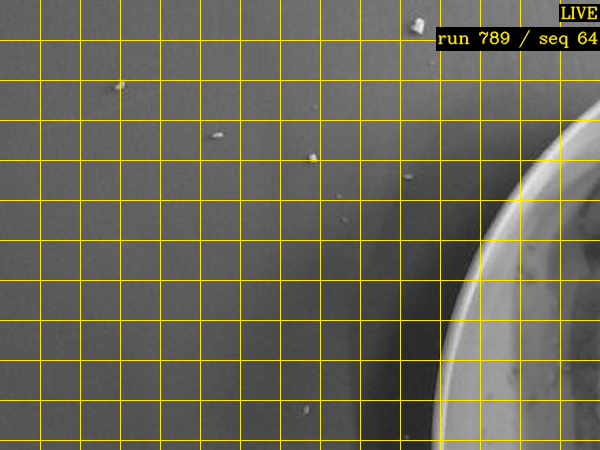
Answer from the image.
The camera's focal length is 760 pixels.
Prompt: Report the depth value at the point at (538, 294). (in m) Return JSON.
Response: {"value_m": 0.200}

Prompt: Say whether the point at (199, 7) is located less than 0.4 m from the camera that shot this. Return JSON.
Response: {"value": true}

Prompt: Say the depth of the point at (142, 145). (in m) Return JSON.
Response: {"value_m": 0.188}

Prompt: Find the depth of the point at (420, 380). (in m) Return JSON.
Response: {"value_m": 0.207}

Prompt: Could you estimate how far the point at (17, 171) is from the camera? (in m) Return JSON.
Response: {"value_m": 0.183}

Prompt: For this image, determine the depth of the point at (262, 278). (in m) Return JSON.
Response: {"value_m": 0.192}

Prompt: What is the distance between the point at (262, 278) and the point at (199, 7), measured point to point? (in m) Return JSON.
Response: {"value_m": 0.068}

